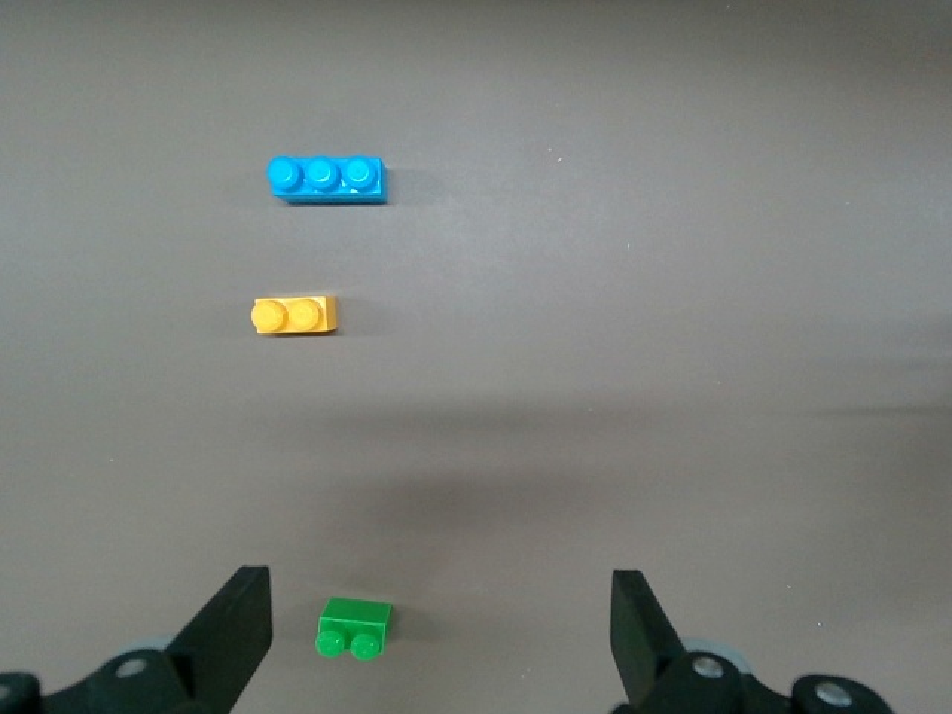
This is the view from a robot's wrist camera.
Which direction, right or left, do you sweep the yellow block at 313,313 to get it farther from the gripper, as the camera sees it?
Left.
Which of the gripper's sides, right or left, faces the yellow block at 313,313 from the wrist camera's view?
Left.
Seen from the wrist camera, if a straight sideways move brings the gripper against the blue brick at 302,179, which side of the blue brick at 302,179, left or right, gets touched?
Right.
Measuring in pixels up from the bottom edge of the photo, is the green two-stud brick at 354,625 at a lesser height than the yellow block at 313,313?
Yes.
